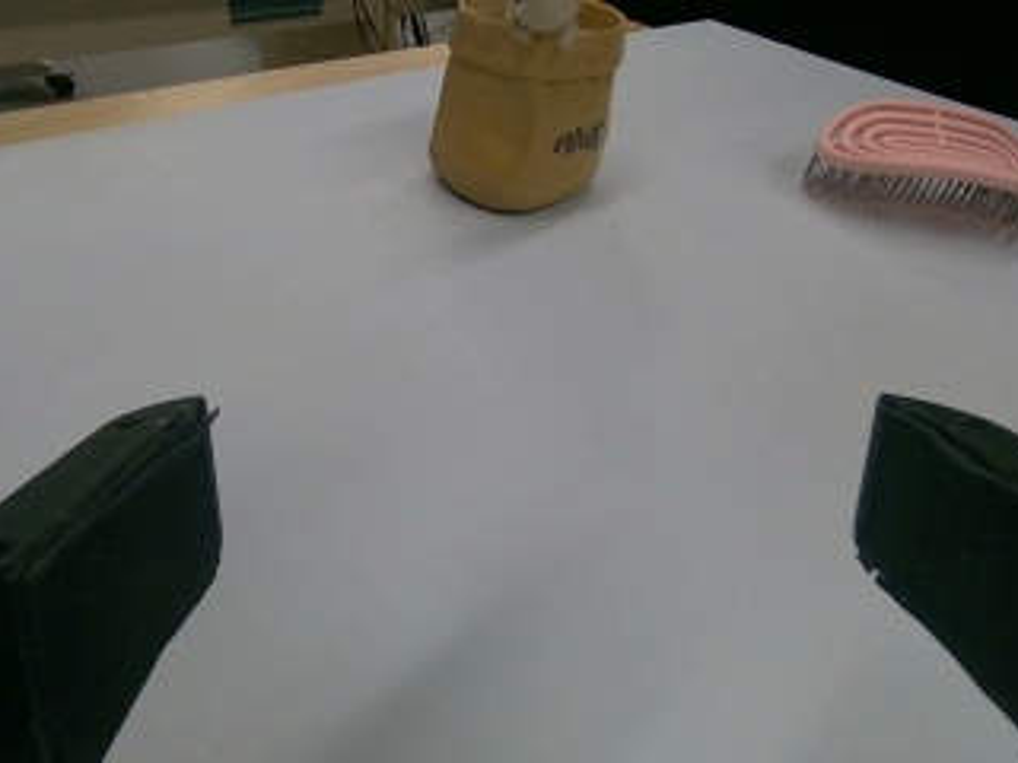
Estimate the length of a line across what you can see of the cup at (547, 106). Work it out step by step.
Real size ≈ 7.5 cm
Edge pixels: (444, 86), (610, 119)
Apparent size = √((610 − 444)² + (119 − 86)²) = 169 px
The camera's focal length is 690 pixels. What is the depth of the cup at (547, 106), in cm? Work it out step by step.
Depth = focal length × real size / apparent size = 690 × 7.5 / 169 = 30.6 cm
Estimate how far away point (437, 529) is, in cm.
18.2
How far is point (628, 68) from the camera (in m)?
0.505
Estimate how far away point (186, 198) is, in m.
0.301
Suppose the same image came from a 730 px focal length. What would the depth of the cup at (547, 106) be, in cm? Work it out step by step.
Depth = focal length × real size / apparent size = 730 × 7.5 / 169 = 32.4 cm
